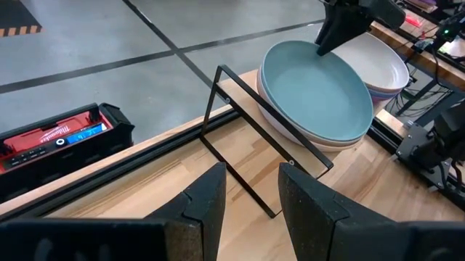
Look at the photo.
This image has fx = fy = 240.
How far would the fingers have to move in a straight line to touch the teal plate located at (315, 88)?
30.3 cm.
